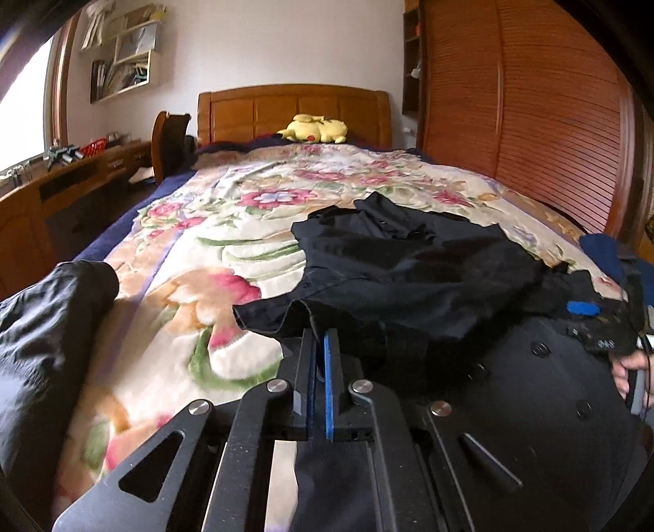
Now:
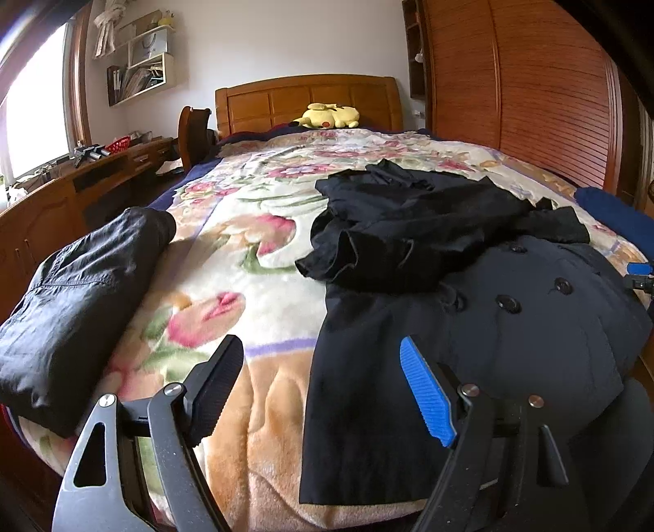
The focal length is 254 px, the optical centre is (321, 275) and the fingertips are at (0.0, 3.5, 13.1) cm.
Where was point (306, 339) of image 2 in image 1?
[270, 529]
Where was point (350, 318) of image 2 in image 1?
[327, 513]
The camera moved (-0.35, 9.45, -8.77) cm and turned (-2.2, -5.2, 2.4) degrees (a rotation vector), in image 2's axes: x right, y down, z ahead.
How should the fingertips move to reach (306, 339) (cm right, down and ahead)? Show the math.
Same point in image 1: (270, 529)
Lens distortion: too large to triangulate
Depth by eye ≈ 18.0 cm
Right of the camera = (x - centre x) * depth / focal length = (306 - 321) * 18.0 / 254 = -1.1 cm
Down from the camera = (y - centre y) * depth / focal length = (339 - 275) * 18.0 / 254 = 4.5 cm
From the fingertips = (right, down, depth) - fingertips = (-1.1, 4.5, 18.0) - (0.0, 3.5, 13.1) = (-1.1, 1.0, 4.9) cm
Between the fingers? no
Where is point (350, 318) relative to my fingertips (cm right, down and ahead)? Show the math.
Same point in image 1: (327, 513)
Lens distortion: too large to triangulate
Depth by eye ≈ 18.3 cm
Right of the camera = (x - centre x) * depth / focal length = (350 - 321) * 18.3 / 254 = 2.1 cm
Down from the camera = (y - centre y) * depth / focal length = (318 - 275) * 18.3 / 254 = 3.1 cm
From the fingertips = (right, down, depth) - fingertips = (2.1, 3.1, 18.3) - (0.0, 3.5, 13.1) = (2.1, -0.4, 5.2) cm
Between the fingers? no
